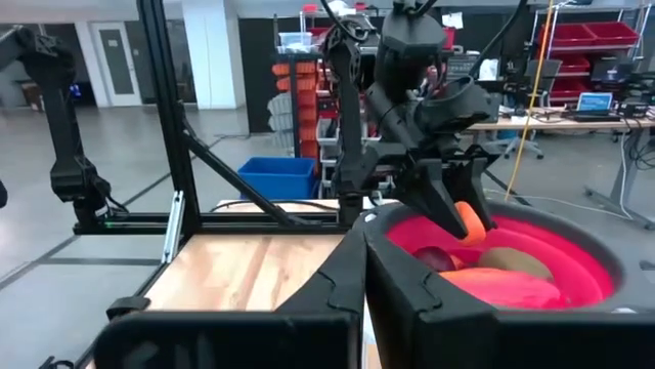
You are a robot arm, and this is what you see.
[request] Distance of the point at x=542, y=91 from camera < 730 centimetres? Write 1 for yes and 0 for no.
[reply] 1
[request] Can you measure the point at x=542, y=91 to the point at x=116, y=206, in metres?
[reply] 3.979 metres
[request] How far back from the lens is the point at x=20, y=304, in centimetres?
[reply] 179.4 centimetres
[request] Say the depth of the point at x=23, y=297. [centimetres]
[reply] 185.6 centimetres
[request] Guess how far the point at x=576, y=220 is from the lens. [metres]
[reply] 2.502 metres
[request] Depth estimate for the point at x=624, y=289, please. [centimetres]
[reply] 22.6 centimetres
